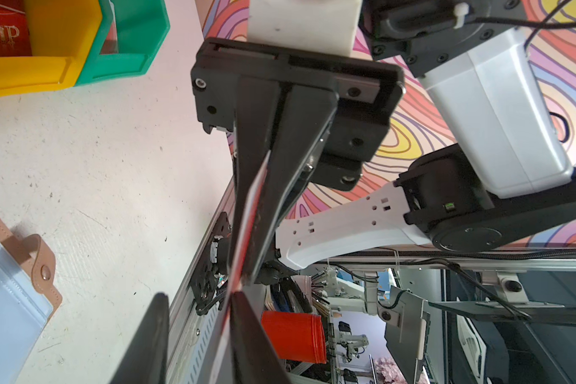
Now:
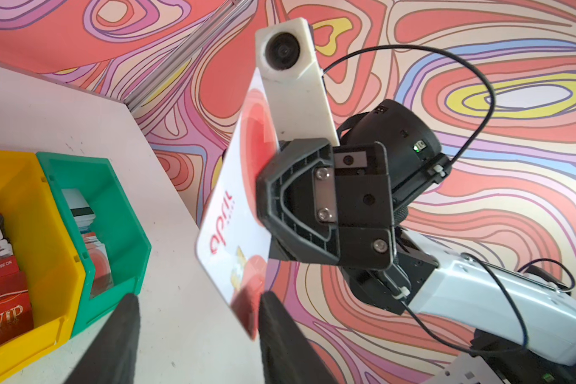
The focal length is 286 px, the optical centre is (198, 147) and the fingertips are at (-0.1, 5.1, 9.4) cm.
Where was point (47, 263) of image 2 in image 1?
out of view
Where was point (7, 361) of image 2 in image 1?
[5, 77]
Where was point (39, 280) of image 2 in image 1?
[41, 5]
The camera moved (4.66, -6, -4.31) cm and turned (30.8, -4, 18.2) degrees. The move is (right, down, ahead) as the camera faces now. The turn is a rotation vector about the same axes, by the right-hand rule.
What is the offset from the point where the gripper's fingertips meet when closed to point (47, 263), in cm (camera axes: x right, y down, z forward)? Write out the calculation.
In image 1: out of view, so can't triangulate
Estimated depth ≈ 28.9 cm
Right of the camera ≈ -15.4 cm
Down from the camera ≈ 10.9 cm
Offset = (right, down, depth) − fingertips = (-15.4, 10.9, 28.9) − (-0.1, 5.1, 9.4) = (-15.3, 5.8, 19.5) cm
Between the fingers? no
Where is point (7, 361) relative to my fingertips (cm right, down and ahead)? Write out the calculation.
In image 1: (5, 77)
Lens distortion: small, but non-square pixels can throw off triangulation
Estimated depth ≈ 22.7 cm
Right of the camera ≈ -15.2 cm
Down from the camera ≈ 15.9 cm
Offset = (right, down, depth) − fingertips = (-15.2, 15.9, 22.7) − (-0.1, 5.1, 9.4) = (-15.1, 10.8, 13.3) cm
Between the fingers? no
